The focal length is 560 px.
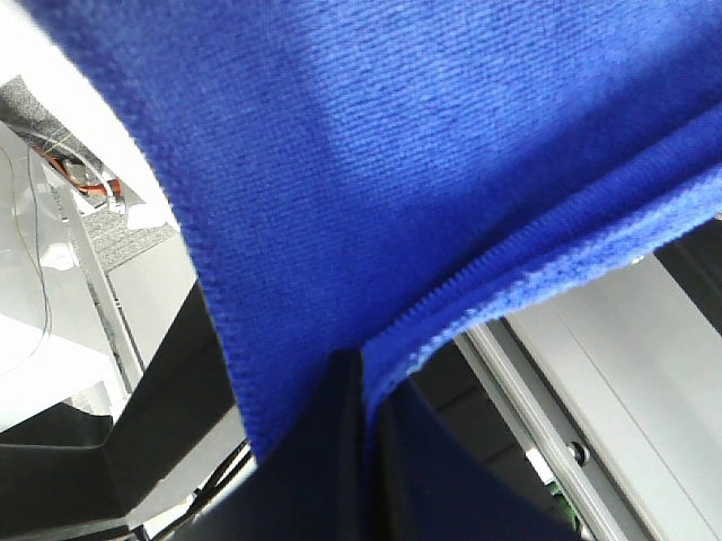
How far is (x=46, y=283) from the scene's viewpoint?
2.549 feet

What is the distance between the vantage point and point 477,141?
0.400 feet

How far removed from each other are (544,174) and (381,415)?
0.230ft

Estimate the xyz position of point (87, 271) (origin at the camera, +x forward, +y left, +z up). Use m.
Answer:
(0.997, 0.483, -0.045)

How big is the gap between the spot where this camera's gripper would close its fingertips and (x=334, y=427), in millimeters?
35

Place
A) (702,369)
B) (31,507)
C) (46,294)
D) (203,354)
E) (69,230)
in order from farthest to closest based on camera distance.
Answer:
(69,230)
(46,294)
(702,369)
(203,354)
(31,507)

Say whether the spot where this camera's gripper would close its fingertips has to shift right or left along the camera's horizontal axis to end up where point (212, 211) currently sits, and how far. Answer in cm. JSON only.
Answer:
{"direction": "left", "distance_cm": 2.8}

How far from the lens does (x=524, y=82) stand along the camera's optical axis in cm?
12.0

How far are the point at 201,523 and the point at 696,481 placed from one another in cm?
31.5

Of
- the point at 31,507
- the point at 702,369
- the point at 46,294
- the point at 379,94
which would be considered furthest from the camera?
the point at 46,294

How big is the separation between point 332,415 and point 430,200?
0.054 metres

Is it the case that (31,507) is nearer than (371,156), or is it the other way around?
(371,156)

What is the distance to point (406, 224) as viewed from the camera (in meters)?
0.124

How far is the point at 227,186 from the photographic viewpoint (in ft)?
0.357

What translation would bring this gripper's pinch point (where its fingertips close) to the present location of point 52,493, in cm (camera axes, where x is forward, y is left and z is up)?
(4.9, 9.3, -4.3)

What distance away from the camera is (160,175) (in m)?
0.104

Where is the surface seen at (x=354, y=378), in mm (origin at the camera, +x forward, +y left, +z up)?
(102, 1, -24)

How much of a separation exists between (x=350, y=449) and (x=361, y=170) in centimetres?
5.8

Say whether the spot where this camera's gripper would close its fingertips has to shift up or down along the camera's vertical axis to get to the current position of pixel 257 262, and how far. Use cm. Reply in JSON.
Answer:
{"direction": "up", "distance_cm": 2.8}

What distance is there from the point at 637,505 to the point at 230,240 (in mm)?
293

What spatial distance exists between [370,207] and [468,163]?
0.079ft

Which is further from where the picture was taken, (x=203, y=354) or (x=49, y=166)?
(x=49, y=166)

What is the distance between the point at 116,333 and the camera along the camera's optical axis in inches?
41.28

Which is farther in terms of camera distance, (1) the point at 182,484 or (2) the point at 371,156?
(1) the point at 182,484

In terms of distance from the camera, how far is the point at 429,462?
0.250 ft

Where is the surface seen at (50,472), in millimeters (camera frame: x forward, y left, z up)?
(175, 96, -71)

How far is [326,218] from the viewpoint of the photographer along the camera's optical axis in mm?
117
